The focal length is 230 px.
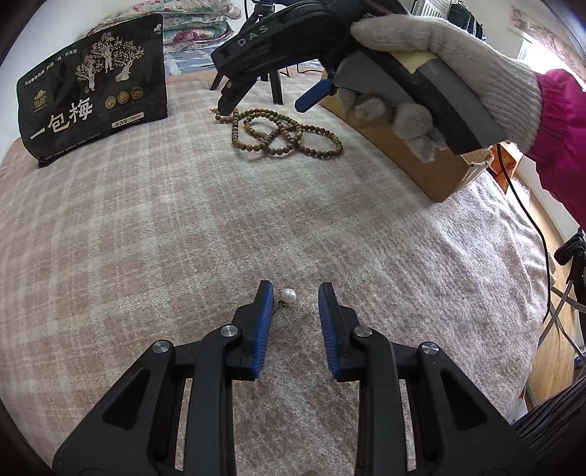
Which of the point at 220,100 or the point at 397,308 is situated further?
the point at 220,100

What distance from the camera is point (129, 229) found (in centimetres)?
13.3

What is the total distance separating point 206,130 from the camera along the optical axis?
0.223m

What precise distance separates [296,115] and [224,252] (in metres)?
0.223

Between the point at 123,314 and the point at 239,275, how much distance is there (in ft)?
0.260

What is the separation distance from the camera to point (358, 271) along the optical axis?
147 millimetres

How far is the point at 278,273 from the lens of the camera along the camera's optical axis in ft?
0.447

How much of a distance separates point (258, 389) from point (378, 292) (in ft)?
0.317

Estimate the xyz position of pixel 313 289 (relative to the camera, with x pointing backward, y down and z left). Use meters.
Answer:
(-0.134, 0.036, -0.012)

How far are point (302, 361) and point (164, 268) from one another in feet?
0.324

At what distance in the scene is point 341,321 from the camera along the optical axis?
81mm

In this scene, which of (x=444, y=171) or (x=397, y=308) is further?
(x=444, y=171)

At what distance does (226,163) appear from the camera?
0.191 m

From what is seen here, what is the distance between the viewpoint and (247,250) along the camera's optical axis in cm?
14.2

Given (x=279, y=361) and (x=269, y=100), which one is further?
(x=269, y=100)

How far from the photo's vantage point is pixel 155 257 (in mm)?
126

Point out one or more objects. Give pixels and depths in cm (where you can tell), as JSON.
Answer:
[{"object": "pearl earring", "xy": [288, 295], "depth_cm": 12.4}, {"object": "black bag", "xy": [93, 92]}]

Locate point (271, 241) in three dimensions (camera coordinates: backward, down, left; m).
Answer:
(-0.150, 0.007, 0.014)
